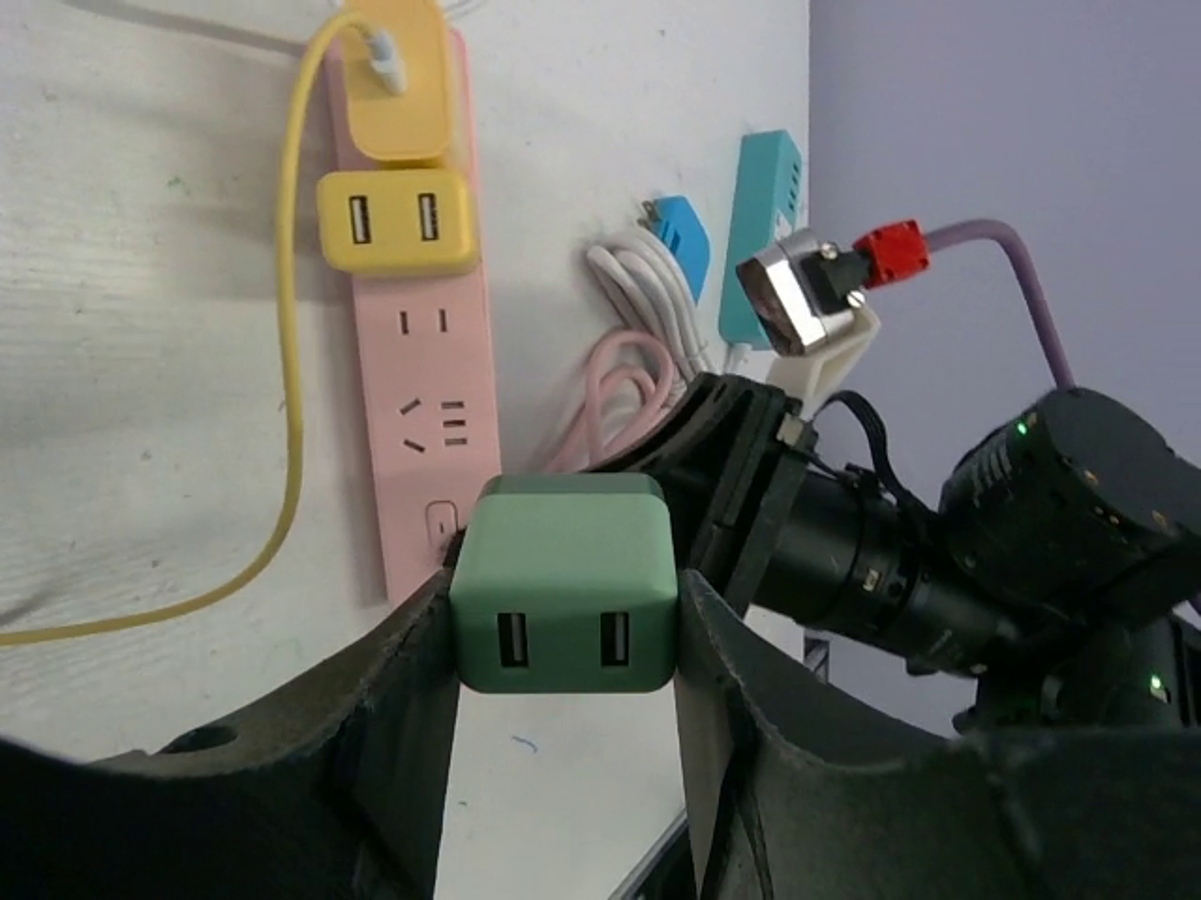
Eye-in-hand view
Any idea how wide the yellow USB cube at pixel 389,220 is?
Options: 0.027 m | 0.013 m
0.027 m
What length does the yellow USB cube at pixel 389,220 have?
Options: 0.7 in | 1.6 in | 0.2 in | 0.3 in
1.6 in
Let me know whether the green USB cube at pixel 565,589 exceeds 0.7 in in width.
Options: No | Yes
Yes
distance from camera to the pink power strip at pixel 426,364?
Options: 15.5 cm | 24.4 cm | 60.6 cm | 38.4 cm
24.4 cm
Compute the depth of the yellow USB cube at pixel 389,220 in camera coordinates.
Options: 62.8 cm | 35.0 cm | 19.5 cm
19.5 cm
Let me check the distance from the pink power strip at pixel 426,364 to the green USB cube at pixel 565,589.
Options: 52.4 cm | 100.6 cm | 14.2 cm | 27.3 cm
14.2 cm
